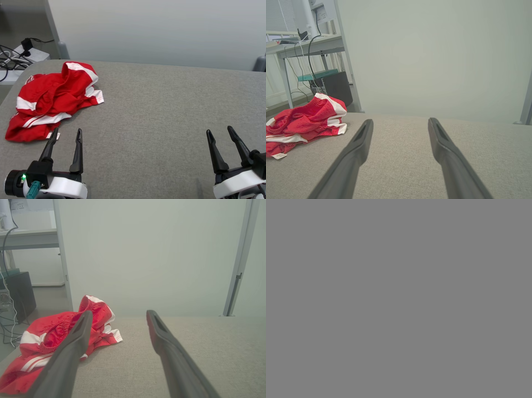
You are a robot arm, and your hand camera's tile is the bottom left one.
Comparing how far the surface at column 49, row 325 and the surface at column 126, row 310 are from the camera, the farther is the surface at column 126, row 310.
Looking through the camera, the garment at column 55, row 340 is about 26.1 cm away.
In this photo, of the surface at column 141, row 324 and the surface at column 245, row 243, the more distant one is the surface at column 245, row 243.
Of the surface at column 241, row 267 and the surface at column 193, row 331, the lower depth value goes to the surface at column 193, row 331.
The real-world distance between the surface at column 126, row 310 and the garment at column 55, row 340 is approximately 61.1 cm.
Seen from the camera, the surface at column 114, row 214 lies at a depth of 69.1 cm.
